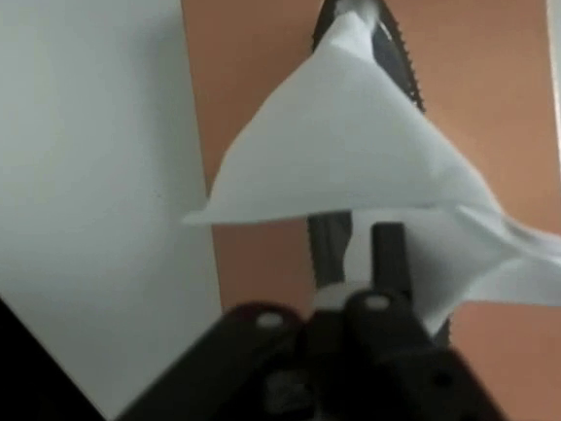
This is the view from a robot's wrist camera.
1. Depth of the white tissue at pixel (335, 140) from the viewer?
Roughly 175 mm.
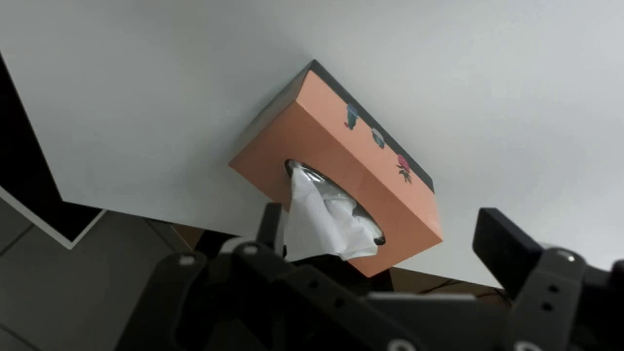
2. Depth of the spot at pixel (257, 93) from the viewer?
Roughly 465 mm.
